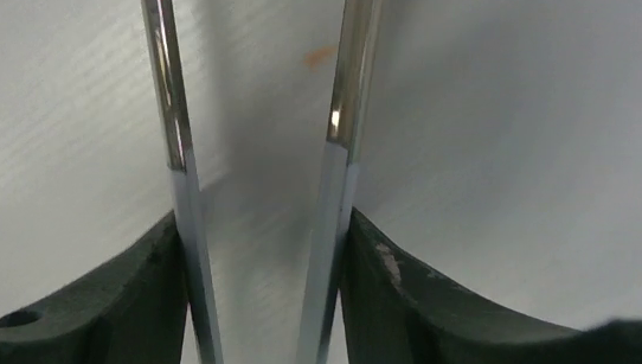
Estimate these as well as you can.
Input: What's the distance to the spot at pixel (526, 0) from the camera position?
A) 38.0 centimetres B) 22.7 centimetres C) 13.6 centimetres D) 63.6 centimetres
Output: C
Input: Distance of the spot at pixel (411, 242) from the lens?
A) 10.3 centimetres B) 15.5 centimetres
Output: B
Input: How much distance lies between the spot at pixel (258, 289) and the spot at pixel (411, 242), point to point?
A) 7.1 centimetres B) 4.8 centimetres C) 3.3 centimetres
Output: B
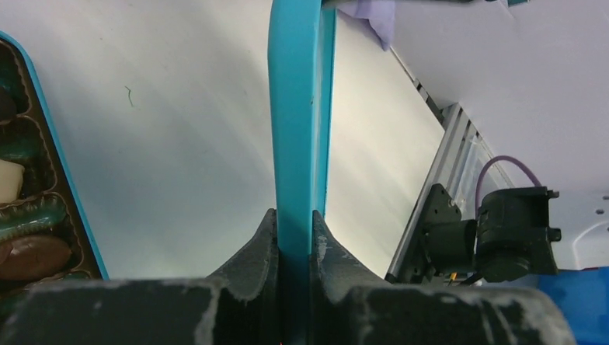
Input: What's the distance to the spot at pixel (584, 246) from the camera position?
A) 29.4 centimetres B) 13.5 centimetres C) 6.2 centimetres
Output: A
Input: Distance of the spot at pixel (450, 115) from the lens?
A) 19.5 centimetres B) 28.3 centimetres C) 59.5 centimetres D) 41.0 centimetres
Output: C
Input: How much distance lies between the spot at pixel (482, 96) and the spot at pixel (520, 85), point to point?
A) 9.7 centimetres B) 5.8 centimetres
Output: B
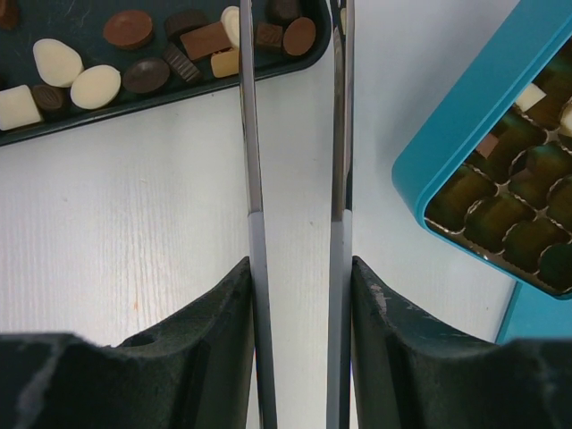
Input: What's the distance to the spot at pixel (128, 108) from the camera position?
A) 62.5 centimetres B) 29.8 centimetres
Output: B
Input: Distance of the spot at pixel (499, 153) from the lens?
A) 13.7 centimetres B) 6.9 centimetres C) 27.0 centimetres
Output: C
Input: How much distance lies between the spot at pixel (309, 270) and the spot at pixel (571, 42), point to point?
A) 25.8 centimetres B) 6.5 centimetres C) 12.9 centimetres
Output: A
